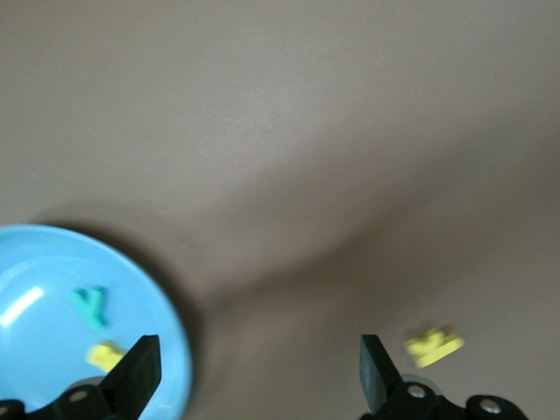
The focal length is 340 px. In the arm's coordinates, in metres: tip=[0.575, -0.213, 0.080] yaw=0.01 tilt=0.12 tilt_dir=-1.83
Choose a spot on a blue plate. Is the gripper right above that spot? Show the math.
Blue plate: pixel (47, 337)
Where the gripper would land: (272, 273)
Offset right in the image ≈ -0.172 m
Offset up in the image ≈ -0.047 m
Image right, in the arm's axes = (cos(yaw), sin(yaw)) = (cos(0.01), sin(0.01)) = (1.000, 0.010)
Image up, in the arm's axes = (-sin(yaw), cos(yaw)) = (-0.010, 1.000)
Move = offset right · image right + offset up · image up = -0.172 · (1.000, 0.010) + (-0.047) · (-0.010, 1.000) = (-0.172, -0.049) m
Goal = tip + move = (0.575, -0.213) + (-0.172, -0.049) = (0.403, -0.262) m
Distance to move = √((-0.172)² + (-0.049)²) = 0.179 m
Lined up (within 0.02 m)? 0.179 ≥ 0.02, so no
